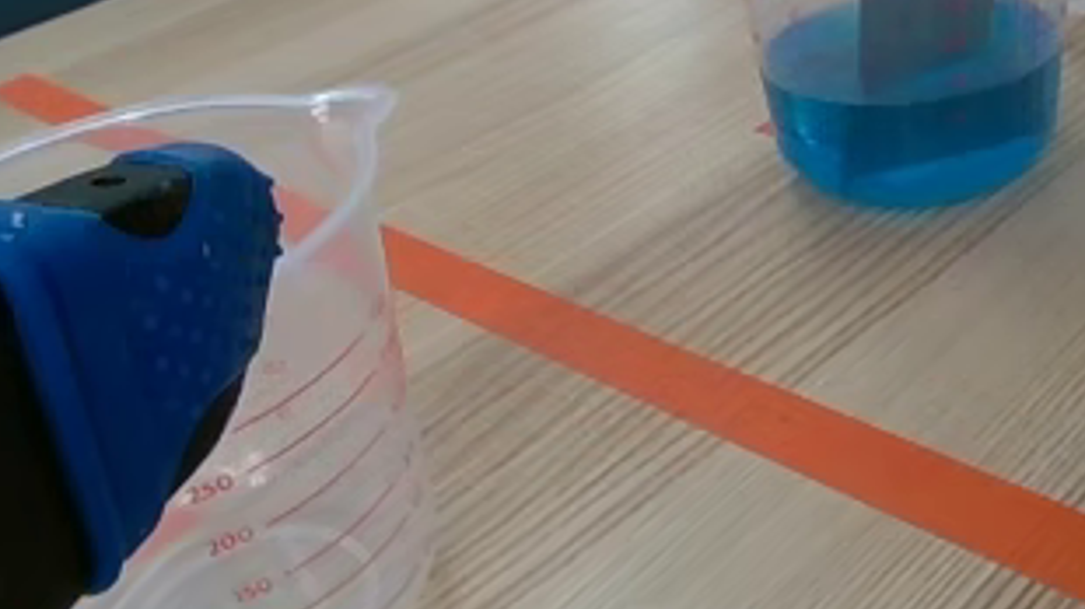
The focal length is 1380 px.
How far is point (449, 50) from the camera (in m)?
0.515
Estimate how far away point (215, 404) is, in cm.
10.5
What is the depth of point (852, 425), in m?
0.284
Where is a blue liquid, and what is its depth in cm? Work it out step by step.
Location: (946, 134)
Opposite edges: (773, 112), (1060, 94)
Apparent span = √((1060 - 773)² + (112 - 94)²) = 288 px
Actual span ≈ 7.4 cm
Distance = focal length × actual span / apparent span = 1380 × 7.4 / 288 = 35.5 cm
